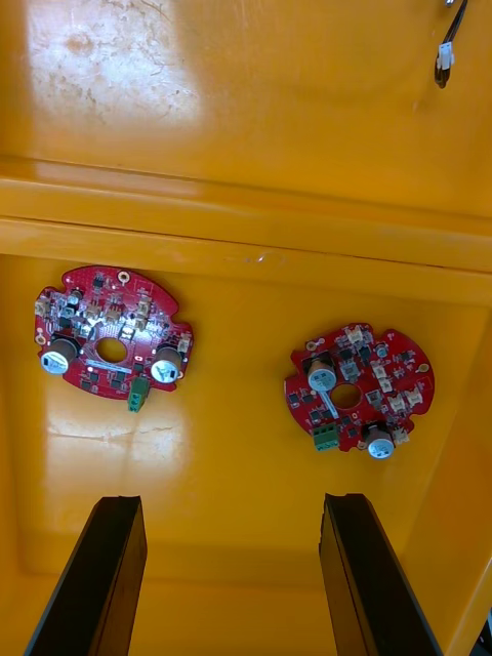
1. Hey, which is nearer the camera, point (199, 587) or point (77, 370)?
point (77, 370)
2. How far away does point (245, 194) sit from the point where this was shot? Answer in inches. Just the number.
7.9
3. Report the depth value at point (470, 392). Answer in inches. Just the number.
10.2
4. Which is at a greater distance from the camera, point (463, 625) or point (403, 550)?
point (403, 550)
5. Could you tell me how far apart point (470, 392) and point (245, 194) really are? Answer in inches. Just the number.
7.6
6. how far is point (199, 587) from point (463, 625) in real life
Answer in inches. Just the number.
7.4
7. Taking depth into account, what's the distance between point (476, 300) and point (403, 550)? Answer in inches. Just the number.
9.5
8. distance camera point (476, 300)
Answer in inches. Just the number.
6.9
